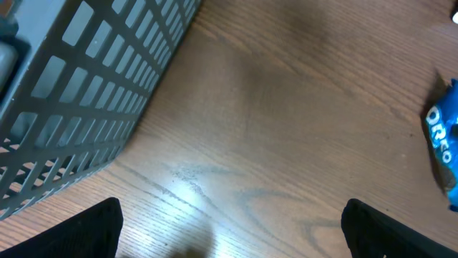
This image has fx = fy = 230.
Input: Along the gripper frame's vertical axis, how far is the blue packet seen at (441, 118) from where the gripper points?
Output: 6.5 cm down
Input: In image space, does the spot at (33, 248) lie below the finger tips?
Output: yes
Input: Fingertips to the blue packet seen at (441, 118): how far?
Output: 40.6 cm
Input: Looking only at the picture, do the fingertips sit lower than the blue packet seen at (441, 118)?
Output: yes
